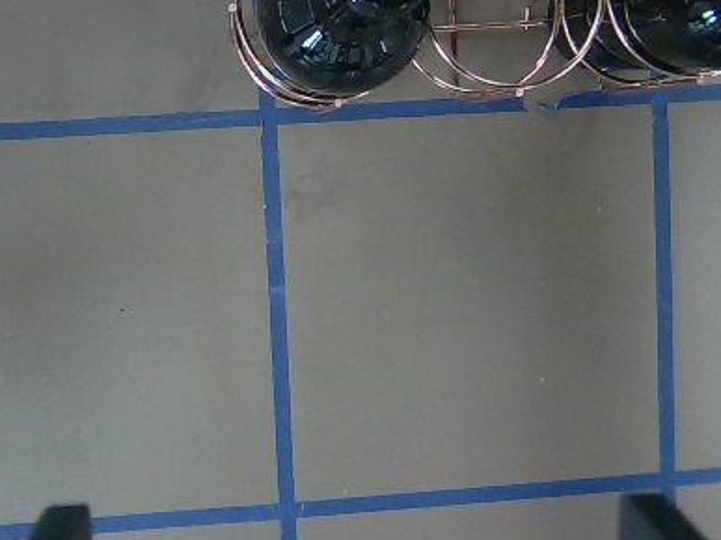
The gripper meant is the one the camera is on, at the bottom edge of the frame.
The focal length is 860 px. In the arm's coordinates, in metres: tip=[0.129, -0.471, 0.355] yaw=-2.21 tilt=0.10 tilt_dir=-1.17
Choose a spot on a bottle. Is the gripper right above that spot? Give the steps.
Bottle: at (332, 41)
Where the gripper would land: (278, 291)
Gap right in the picture ≈ 0.015 m
Gap up in the picture ≈ 0.117 m
Picture right, in the arm's axes = (cos(yaw), sin(yaw)) = (cos(-2.21), sin(-2.21)) = (-0.597, -0.803)
Picture up, in the arm's axes = (-sin(yaw), cos(yaw)) = (0.803, -0.597)
Move = gap right · picture right + gap up · picture up = 0.015 · (-0.597, -0.803) + 0.117 · (0.803, -0.597) = (0.085, -0.082) m
Goal = tip + move = (0.129, -0.471) + (0.085, -0.082) = (0.214, -0.553) m
Length of the move = √(0.085² + (-0.082)²) = 0.118 m
Lined up (within 0.02 m)? 0.118 ≥ 0.02, so no
